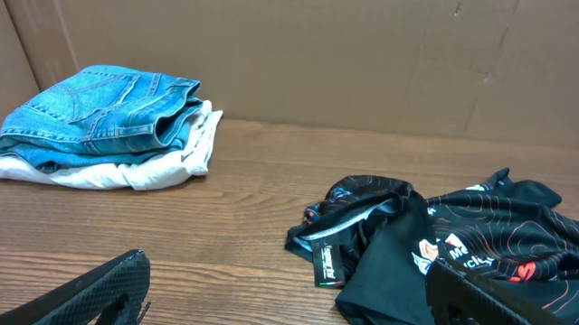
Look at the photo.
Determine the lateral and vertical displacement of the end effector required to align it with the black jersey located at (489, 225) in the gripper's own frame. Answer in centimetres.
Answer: 23.9 cm to the right; 14.9 cm down
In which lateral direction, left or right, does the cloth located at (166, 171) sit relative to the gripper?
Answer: left
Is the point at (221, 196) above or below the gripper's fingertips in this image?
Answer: above
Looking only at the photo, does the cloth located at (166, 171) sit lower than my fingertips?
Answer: no
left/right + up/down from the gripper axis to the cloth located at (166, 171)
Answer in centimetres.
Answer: 16.0 cm to the left; 10.2 cm down
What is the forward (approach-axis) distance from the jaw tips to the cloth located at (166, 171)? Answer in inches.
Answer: 10.3 in
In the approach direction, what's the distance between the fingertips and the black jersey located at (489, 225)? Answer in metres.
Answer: 0.211 m
